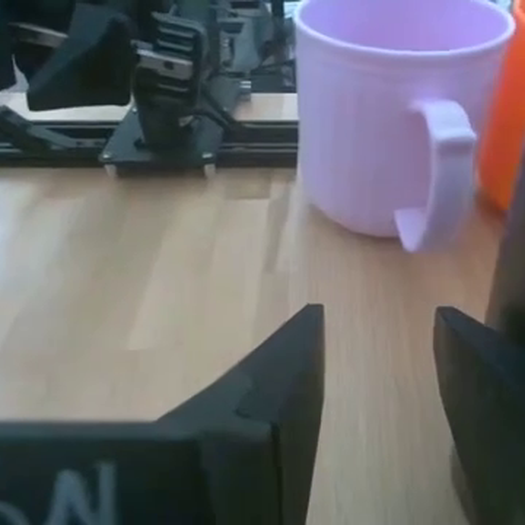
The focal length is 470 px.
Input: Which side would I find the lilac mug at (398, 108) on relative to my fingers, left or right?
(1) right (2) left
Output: 1
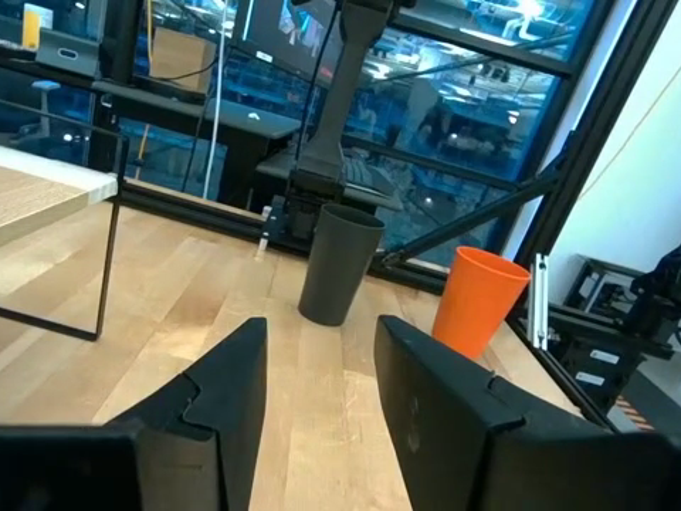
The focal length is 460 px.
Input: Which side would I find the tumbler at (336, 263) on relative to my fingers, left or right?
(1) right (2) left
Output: 1
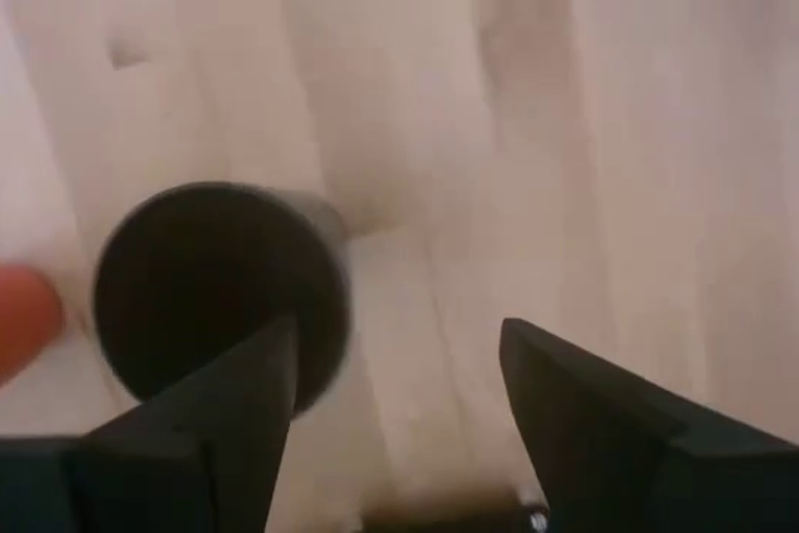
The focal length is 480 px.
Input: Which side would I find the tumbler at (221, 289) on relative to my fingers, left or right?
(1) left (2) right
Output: 1
